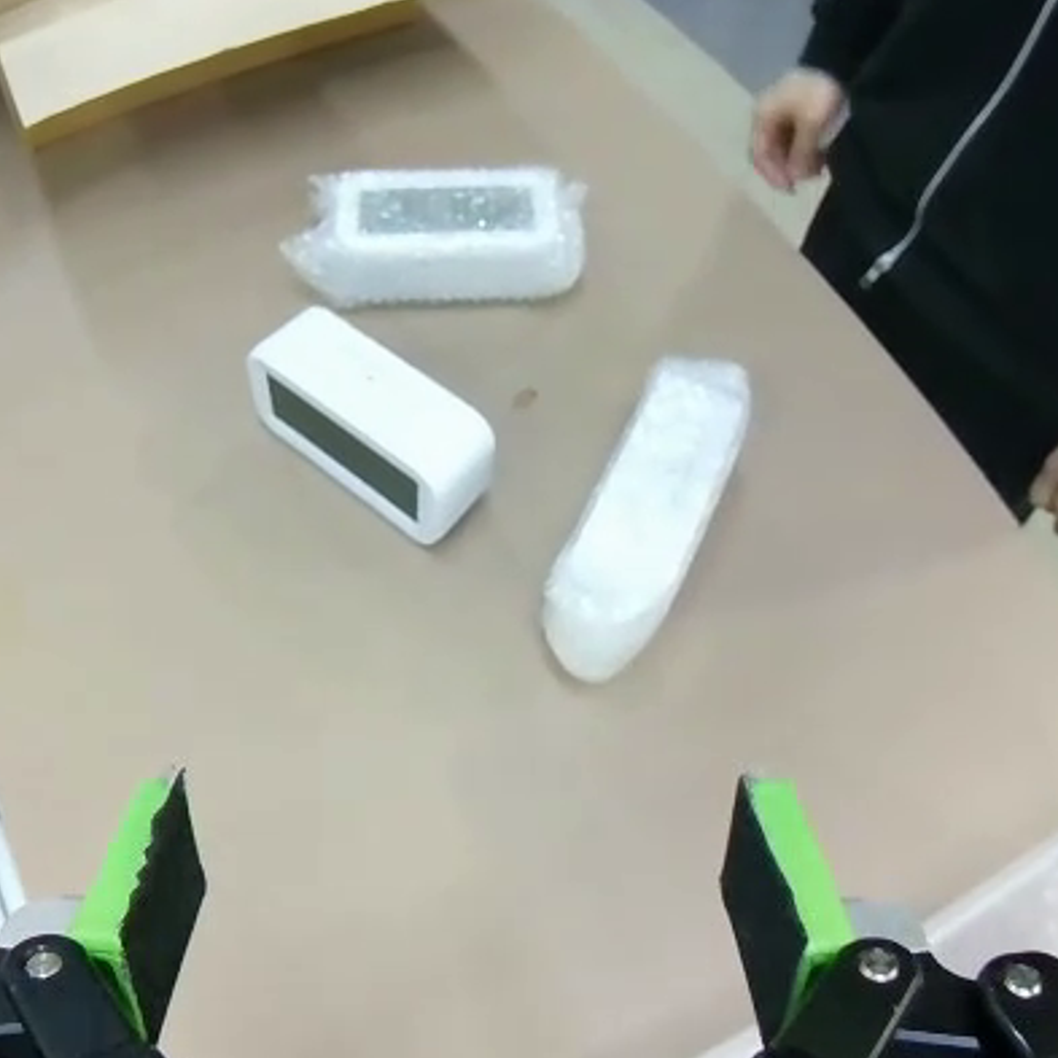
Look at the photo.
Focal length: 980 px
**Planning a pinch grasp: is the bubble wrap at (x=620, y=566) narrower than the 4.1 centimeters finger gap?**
No.

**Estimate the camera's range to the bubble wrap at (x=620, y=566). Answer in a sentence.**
It's 42.8 centimeters away.

